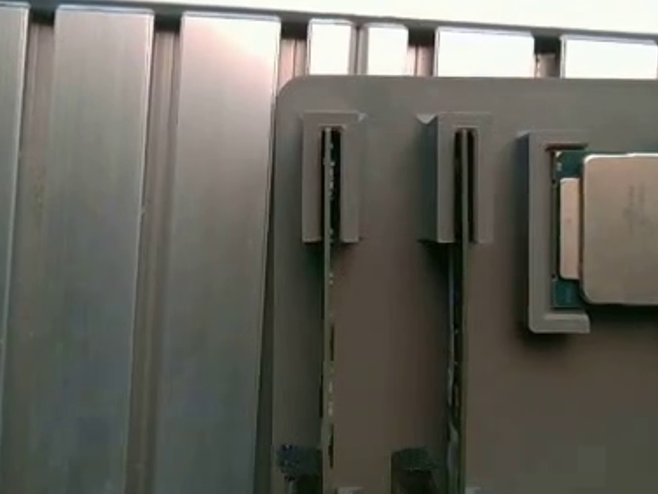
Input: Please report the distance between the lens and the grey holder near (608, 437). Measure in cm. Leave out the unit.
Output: 21.1
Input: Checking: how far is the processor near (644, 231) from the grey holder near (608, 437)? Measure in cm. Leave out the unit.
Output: 6.4
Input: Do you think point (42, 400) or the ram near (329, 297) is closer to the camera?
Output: ram near (329, 297)
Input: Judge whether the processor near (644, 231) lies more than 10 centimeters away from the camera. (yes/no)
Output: yes
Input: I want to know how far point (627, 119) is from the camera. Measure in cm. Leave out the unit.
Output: 20.8
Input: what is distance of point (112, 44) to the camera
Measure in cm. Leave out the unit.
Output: 21.1
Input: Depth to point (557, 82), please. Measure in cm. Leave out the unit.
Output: 20.7
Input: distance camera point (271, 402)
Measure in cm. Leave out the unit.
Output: 21.5
